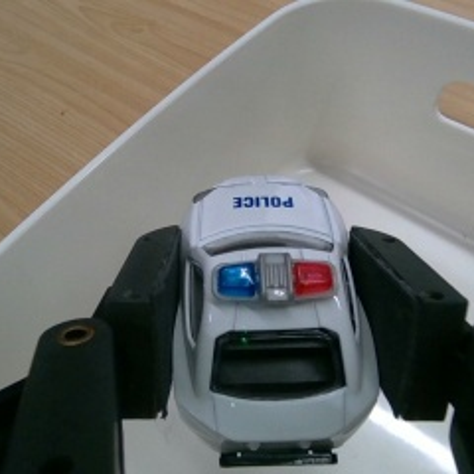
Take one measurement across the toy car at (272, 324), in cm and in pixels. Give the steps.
Physical size: about 5.6 cm
Edge pixels: (272, 176), (272, 447)
Size in the image = 447 - 176 = 271 px
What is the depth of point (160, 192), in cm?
16.5
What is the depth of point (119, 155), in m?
0.140
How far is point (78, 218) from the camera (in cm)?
13.8
